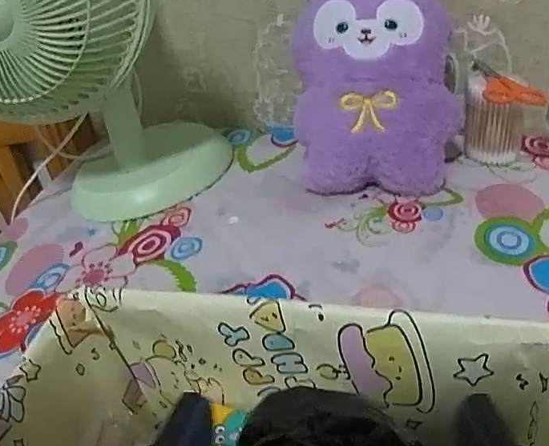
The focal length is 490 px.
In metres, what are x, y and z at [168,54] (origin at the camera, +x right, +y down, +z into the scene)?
(-0.124, -0.195, 0.538)

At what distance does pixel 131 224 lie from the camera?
0.433 metres

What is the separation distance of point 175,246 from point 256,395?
0.217 metres

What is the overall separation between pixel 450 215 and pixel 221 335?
0.245 metres

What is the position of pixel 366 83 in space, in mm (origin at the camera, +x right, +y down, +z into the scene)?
(69, -110, 370)

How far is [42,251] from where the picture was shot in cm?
42.1

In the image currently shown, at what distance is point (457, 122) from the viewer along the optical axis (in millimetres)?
383

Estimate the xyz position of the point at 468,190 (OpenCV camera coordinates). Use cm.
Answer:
(16.0, -3.0, 38.7)

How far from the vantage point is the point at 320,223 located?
38.0 cm

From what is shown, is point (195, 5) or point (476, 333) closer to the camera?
point (476, 333)

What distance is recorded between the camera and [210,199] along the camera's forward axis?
440 mm

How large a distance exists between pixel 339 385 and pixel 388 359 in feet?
0.079

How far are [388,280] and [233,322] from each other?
16.6 cm

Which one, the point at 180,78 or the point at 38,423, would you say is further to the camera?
the point at 180,78

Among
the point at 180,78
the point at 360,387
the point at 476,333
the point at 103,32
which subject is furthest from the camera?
the point at 180,78

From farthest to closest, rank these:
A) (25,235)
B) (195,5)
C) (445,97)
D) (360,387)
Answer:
(195,5), (25,235), (445,97), (360,387)

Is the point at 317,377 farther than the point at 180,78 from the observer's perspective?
No

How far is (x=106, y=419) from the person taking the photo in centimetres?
19.8

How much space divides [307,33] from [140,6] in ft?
0.488

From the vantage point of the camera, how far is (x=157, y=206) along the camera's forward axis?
43.8cm

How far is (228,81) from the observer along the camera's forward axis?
540 mm

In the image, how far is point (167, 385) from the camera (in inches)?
8.24

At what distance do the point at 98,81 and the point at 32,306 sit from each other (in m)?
0.183
